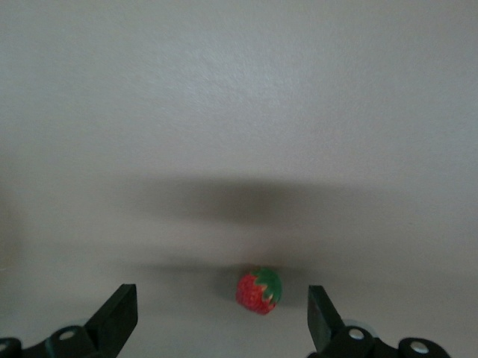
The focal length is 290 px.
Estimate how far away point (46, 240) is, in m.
0.222
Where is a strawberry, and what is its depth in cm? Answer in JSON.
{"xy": [259, 289], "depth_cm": 20.0}
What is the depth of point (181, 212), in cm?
21.7
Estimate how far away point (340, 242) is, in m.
0.220
